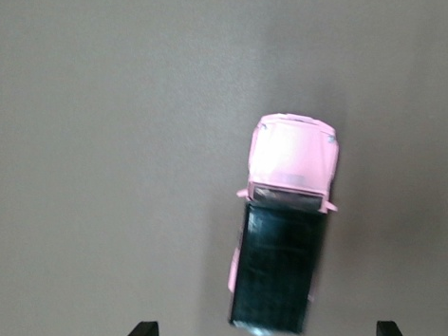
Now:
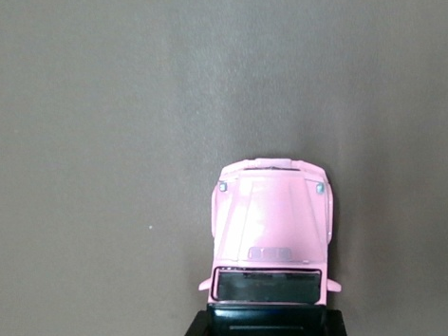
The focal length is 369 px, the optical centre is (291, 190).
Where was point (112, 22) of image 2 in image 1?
[150, 304]
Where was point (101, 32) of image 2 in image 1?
[141, 309]
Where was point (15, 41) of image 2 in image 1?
[81, 303]
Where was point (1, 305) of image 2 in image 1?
out of view
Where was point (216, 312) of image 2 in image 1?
moved
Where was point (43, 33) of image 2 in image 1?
[101, 302]
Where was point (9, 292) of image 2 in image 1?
out of view
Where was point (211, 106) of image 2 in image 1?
out of view
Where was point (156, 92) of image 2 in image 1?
out of view
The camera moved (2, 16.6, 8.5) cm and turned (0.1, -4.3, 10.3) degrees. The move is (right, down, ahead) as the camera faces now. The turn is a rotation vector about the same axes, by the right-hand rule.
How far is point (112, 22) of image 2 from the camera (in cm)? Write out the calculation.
In image 1: (150, 304)
Lens distortion: small
Corrected for the turn = (150, 304) rotated by (-0.1, 4.3, -10.3) degrees = (203, 322)
Shift in y = 322 - 22 = 300 px
Pixels from centre = 322 - 190 = 132 px
Depth = (focal length * move down - pixels from centre * move ahead) / shift = (369 * 16.6 - 132 * 8.5) / 300 = (6125.4 - 1122) / 300 = 5003.4 / 300 = 16.7 cm
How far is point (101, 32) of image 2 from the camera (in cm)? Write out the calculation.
In image 1: (141, 309)
Lens distortion: small
Corrected for the turn = (141, 309) rotated by (-0.1, 4.3, -10.3) degrees = (195, 329)
Shift in y = 329 - 32 = 297 px
Pixels from centre = 329 - 190 = 139 px
Depth = (focal length * move down - pixels from centre * move ahead) / shift = (369 * 16.6 - 139 * 8.5) / 297 = (6125.4 - 1181.5) / 297 = 4943.9 / 297 = 16.6 cm
